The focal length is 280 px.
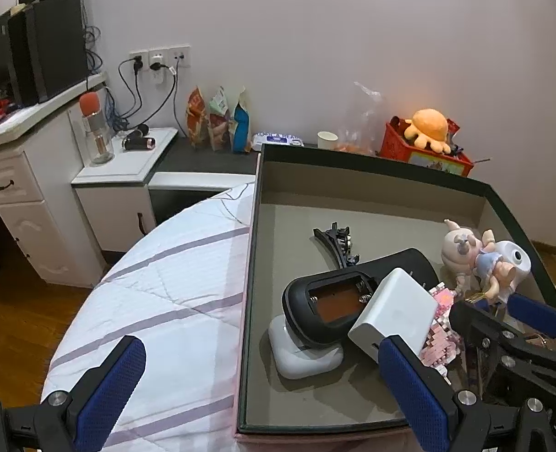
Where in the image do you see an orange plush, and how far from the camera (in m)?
(422,141), 0.873 m

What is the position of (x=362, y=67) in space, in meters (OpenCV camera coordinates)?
(0.315, -0.590, 0.896)

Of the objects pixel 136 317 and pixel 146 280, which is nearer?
pixel 136 317

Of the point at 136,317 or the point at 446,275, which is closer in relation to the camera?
the point at 136,317

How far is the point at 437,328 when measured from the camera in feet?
0.524

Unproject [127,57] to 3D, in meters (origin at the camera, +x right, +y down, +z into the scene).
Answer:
(-0.564, -0.682, 0.845)

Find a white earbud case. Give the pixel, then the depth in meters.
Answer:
(302,358), 0.148 meters

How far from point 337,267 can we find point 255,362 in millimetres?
105

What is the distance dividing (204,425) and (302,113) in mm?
1065

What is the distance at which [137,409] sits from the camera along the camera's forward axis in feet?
0.416

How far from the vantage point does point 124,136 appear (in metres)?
0.980

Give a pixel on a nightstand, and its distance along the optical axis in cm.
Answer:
(119,170), 81.4 cm

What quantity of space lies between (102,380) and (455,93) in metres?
1.311

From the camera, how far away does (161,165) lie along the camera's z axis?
90.8cm

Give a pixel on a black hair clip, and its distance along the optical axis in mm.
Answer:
(337, 240), 233 mm

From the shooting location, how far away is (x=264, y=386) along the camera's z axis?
15.0cm

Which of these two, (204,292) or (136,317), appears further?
(204,292)

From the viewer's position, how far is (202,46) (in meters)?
0.852

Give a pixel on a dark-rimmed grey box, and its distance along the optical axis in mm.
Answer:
(253,275), 149 mm

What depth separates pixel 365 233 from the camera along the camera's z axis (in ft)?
0.859

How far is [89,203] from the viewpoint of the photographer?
84.0 cm

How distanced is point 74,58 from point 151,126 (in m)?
0.455

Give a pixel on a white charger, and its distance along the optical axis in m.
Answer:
(392,317), 0.136 m
